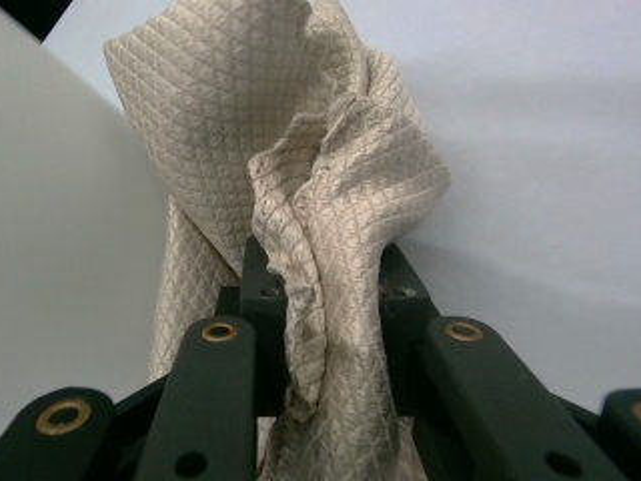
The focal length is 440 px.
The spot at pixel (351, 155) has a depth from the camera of three inches.
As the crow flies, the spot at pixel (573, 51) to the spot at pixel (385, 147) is three inches.
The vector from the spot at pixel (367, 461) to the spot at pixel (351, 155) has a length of two inches.
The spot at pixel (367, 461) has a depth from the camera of three inches.
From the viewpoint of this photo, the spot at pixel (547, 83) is five inches away.
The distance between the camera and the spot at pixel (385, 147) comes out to three inches.
